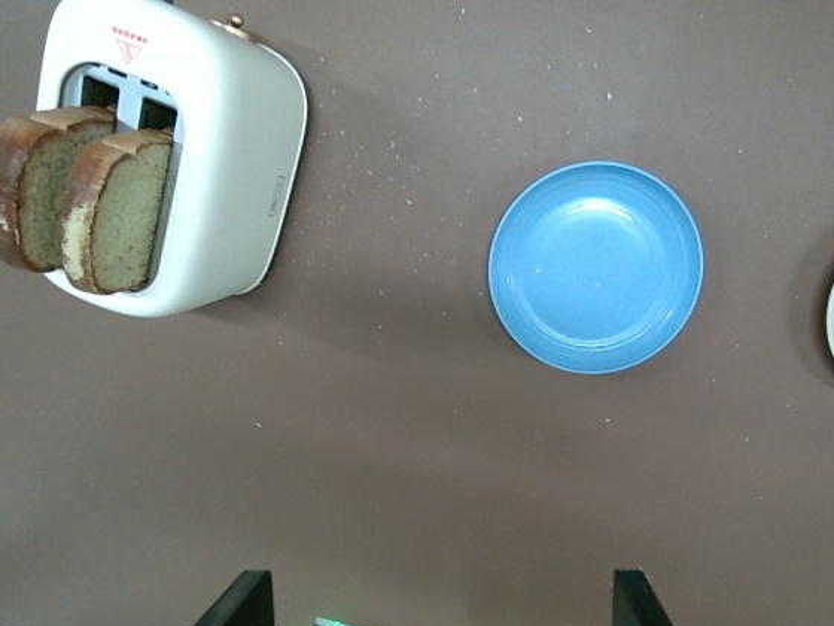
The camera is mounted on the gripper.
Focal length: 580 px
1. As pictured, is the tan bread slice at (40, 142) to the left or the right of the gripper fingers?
left
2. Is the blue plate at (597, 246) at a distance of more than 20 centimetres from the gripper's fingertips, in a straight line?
yes
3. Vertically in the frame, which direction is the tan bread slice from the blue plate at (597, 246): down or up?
up
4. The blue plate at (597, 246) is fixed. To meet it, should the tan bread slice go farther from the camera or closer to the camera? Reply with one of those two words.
farther
